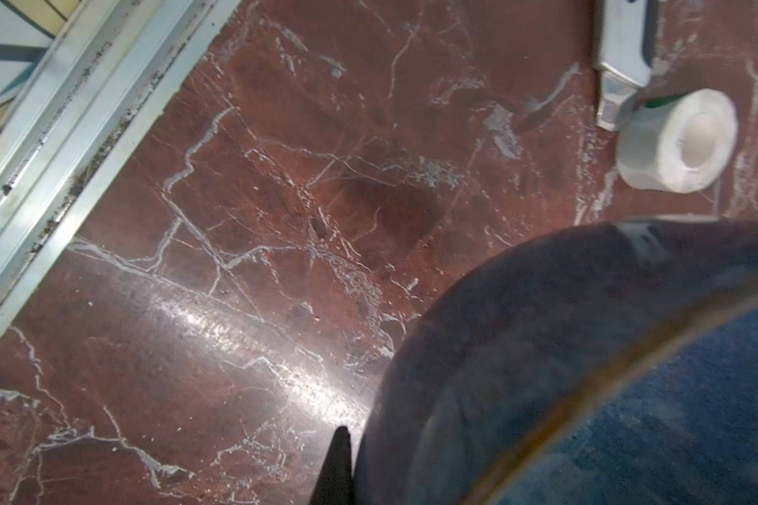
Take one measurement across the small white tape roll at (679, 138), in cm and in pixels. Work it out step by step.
Physical size ≈ 5.2 cm
Edges: (666, 104), (692, 191)
Apparent size = √((692 − 666)² + (191 − 104)²) = 91 px
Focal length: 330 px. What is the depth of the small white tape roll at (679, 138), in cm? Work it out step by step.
Depth = focal length × physical size / apparent size = 330 × 5.2 / 91 = 18.9 cm
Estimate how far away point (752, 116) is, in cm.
22.7
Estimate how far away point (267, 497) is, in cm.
22.3
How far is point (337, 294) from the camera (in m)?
0.199
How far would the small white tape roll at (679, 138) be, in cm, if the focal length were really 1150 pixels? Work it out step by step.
Depth = focal length × physical size / apparent size = 1150 × 5.2 / 91 = 65.7 cm
